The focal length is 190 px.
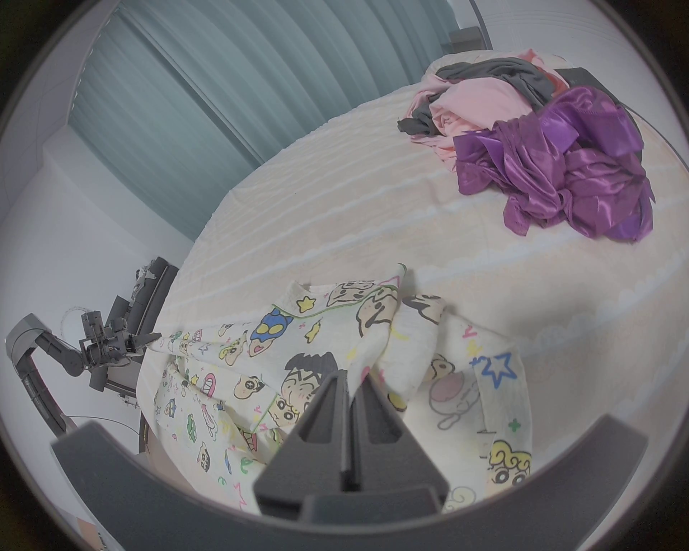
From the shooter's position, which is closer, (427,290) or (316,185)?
(427,290)

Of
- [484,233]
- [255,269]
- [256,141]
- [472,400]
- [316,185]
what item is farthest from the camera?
[256,141]

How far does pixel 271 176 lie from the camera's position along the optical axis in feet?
2.206

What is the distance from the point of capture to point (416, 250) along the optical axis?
0.574 ft

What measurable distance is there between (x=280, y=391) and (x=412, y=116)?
1.528 ft

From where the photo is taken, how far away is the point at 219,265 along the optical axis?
0.442 meters

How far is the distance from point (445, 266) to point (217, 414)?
290mm

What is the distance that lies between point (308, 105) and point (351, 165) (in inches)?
44.21

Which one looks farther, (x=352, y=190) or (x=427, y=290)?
(x=352, y=190)

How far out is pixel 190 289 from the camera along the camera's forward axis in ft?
1.634

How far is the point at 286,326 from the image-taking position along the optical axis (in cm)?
17.8

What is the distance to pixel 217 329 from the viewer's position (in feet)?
0.887

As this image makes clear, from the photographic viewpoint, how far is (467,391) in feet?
0.321

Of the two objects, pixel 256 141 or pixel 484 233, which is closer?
pixel 484 233

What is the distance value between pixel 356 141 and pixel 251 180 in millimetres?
759

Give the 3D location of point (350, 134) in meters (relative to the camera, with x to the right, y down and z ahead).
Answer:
(0.021, -0.444, 0.495)

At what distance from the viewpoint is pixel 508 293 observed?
113mm

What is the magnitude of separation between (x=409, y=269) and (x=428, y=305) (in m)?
0.060

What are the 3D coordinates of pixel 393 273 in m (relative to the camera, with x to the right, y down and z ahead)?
(0.046, -0.002, 0.171)

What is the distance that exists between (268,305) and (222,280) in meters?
0.225

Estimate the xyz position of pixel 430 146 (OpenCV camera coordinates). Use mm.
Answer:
(150, -225, 263)

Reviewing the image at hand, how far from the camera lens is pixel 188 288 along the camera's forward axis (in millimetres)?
519

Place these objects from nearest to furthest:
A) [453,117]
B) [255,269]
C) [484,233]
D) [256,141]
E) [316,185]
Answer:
[484,233] < [453,117] < [255,269] < [316,185] < [256,141]
